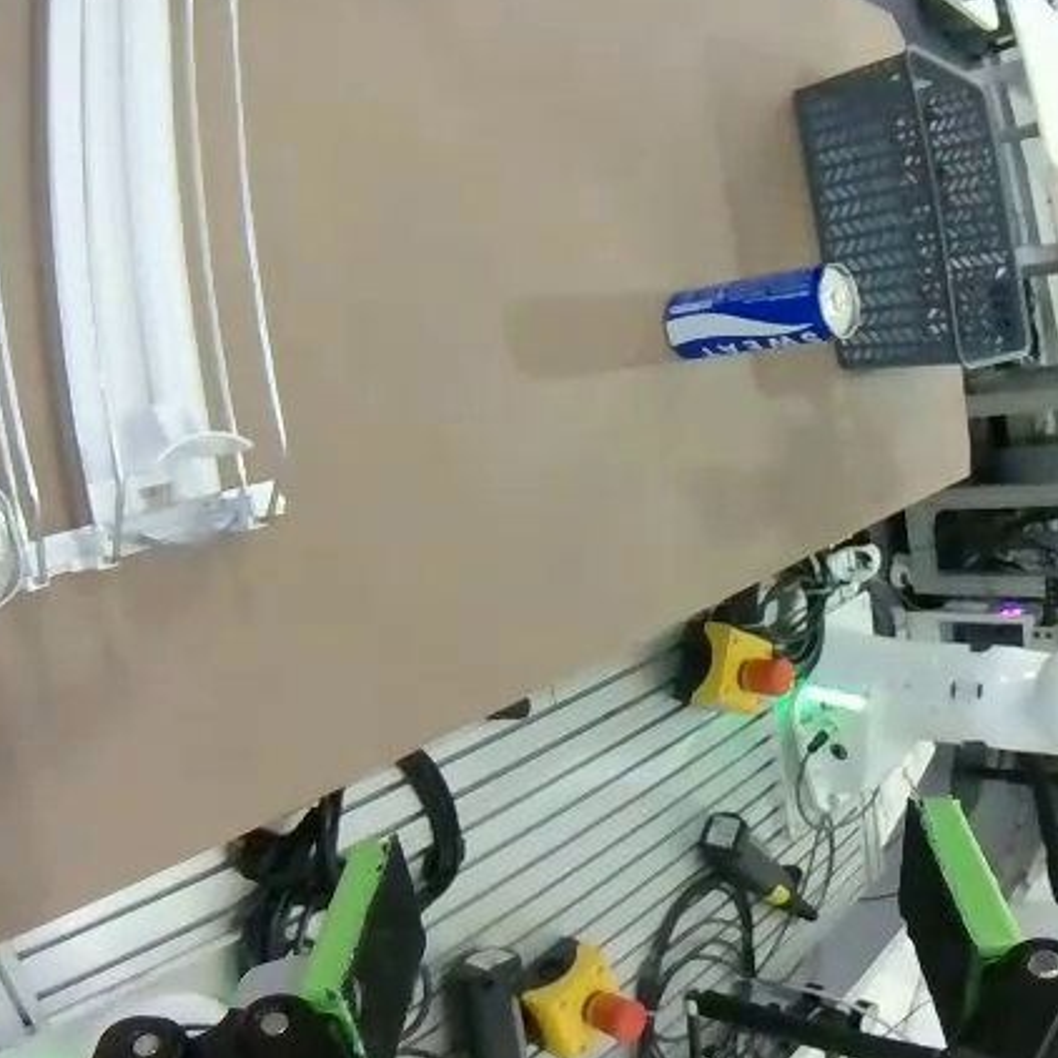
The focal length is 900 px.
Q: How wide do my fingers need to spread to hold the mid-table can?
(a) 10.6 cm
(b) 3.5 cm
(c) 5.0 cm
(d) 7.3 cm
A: (c) 5.0 cm
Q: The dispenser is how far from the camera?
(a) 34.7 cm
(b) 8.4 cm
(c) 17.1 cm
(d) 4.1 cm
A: (a) 34.7 cm
